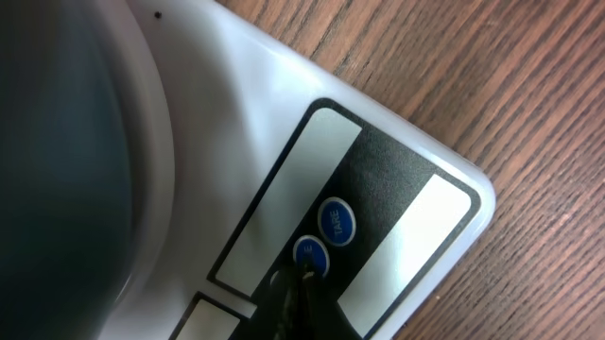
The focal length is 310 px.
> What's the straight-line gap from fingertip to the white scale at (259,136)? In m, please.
0.046m.
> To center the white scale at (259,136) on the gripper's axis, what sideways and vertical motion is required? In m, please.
Left by 0.011m and up by 0.043m.
